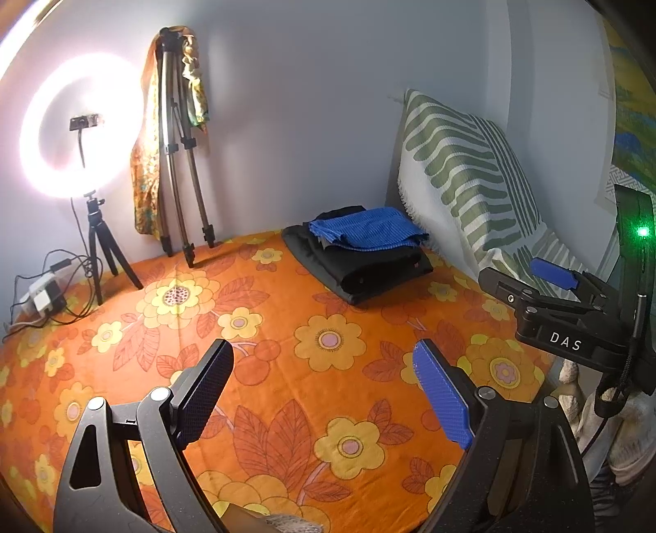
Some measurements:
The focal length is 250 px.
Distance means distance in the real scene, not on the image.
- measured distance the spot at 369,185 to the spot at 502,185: 454 millimeters
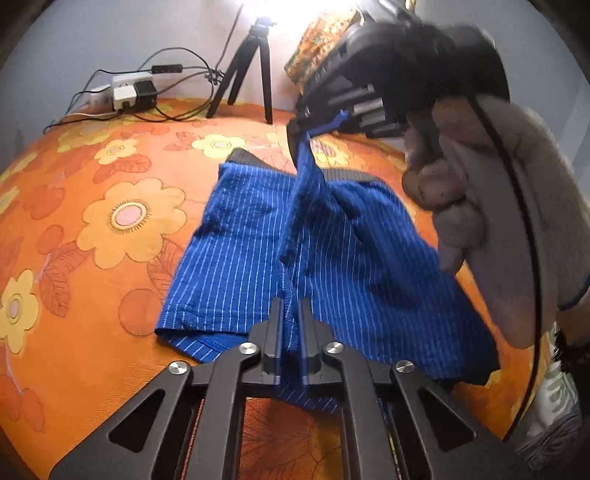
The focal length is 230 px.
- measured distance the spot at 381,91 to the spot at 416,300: 137 millimeters
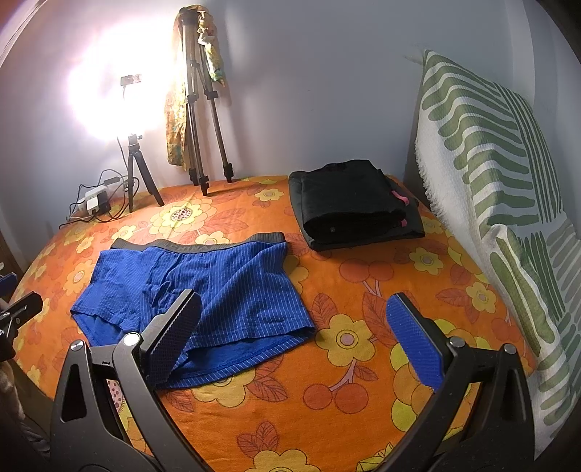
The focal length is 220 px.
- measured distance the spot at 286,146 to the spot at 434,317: 529 millimeters
